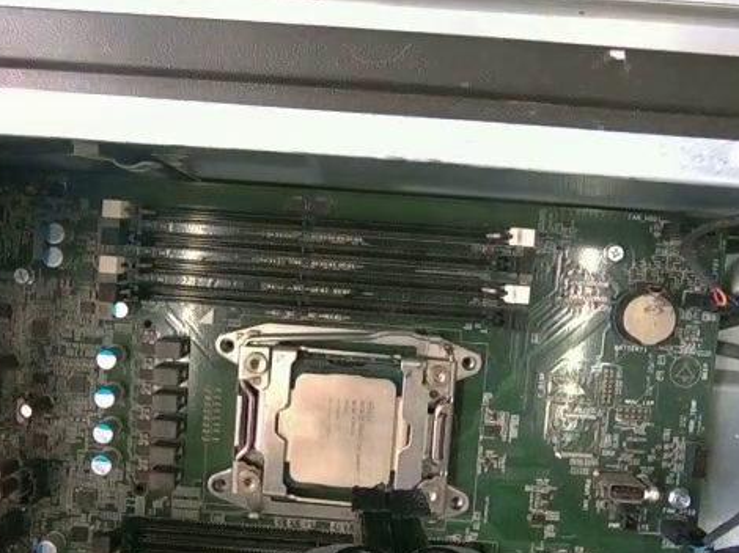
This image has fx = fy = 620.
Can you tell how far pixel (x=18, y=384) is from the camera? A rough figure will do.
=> 244 mm
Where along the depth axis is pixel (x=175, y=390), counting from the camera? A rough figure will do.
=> 244 mm
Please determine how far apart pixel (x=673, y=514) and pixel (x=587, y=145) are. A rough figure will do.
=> 214 mm
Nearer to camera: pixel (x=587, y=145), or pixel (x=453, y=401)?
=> pixel (x=587, y=145)
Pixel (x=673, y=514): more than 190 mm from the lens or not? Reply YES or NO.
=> YES
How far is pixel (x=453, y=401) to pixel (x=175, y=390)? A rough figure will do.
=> 110 mm
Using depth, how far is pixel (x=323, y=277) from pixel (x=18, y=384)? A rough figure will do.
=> 130 mm
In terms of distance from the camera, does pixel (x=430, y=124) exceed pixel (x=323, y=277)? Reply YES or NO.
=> NO
